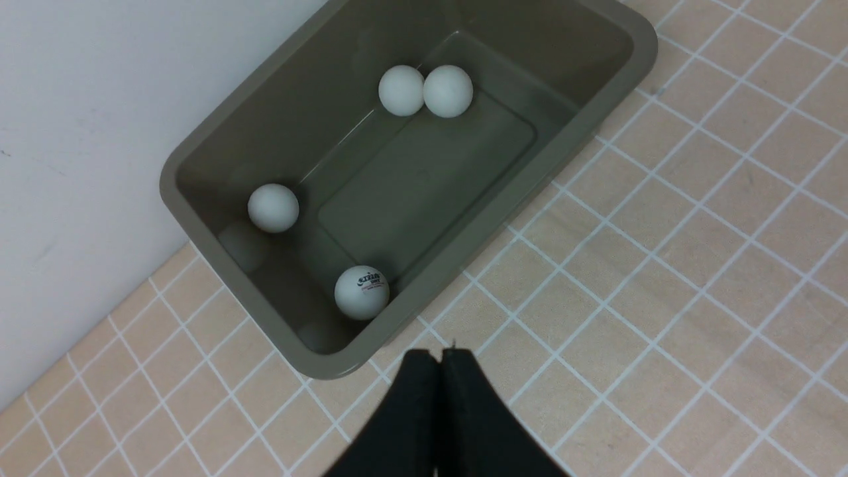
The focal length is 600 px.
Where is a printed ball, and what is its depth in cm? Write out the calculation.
Position in the image: (360, 293)
Endpoints: (342, 312), (381, 273)
Size in pixels = √((381 − 342)² + (312 − 273)²) = 55 px
True size ≈ 3.9 cm
Depth = focal length × true size / size in pixels = 600 × 3.9 / 55 = 42.5 cm
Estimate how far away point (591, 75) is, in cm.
43.4
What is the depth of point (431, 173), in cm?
48.0
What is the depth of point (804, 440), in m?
0.347
